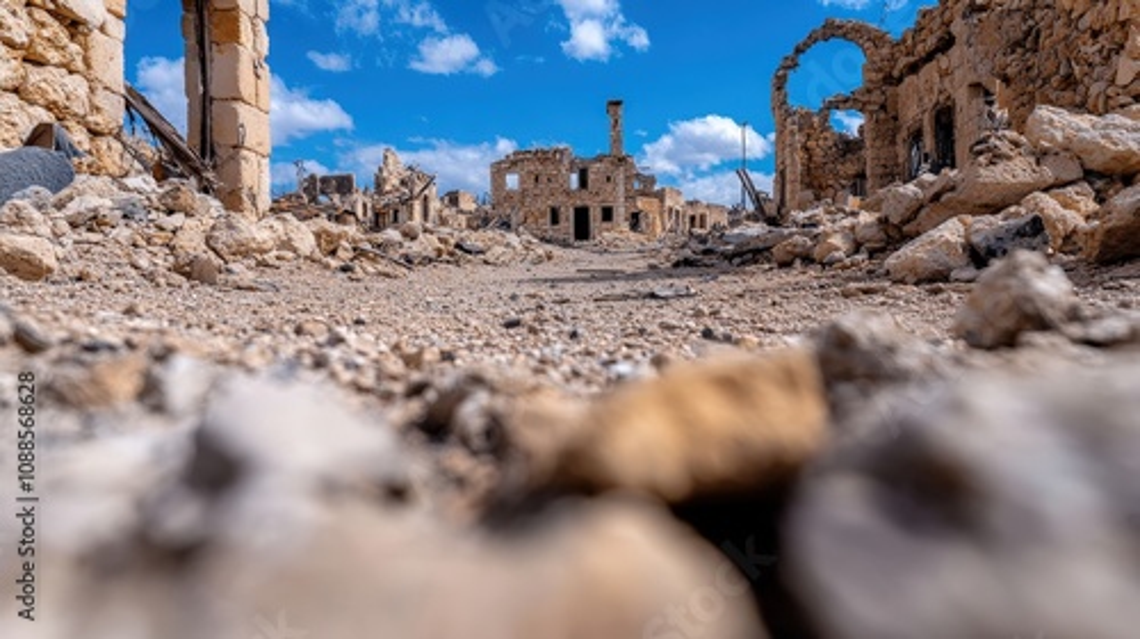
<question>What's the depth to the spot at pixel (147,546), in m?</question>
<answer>1.205 m.</answer>
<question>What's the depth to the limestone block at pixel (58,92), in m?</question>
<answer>4.521 m.</answer>
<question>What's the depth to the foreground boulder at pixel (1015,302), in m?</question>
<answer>1.571 m.</answer>
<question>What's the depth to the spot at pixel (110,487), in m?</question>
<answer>1.260 m.</answer>
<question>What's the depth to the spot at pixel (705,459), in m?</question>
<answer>1.246 m.</answer>
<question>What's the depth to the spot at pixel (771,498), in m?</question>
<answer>1.256 m.</answer>
